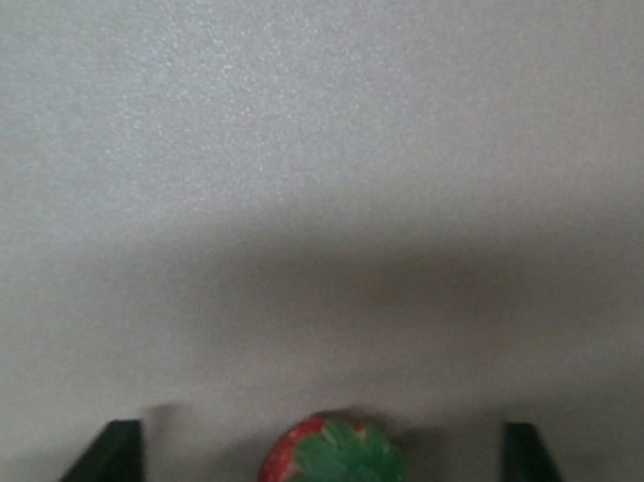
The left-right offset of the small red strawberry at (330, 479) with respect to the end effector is 3 mm to the right.
